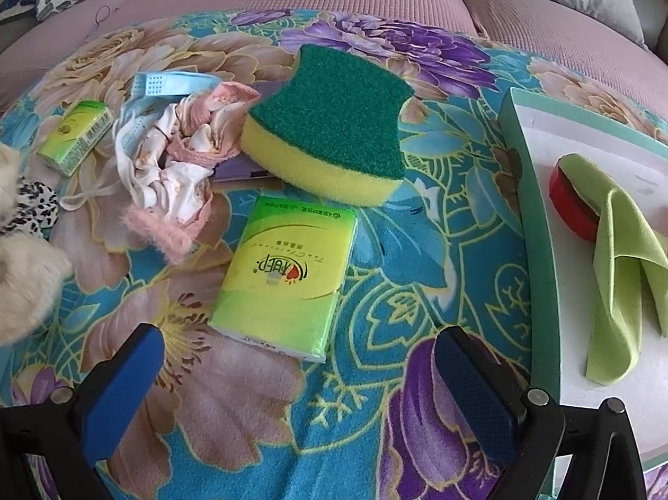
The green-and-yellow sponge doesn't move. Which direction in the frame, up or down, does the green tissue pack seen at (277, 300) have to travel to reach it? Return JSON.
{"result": "up"}

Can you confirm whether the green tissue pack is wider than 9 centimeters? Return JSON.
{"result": false}

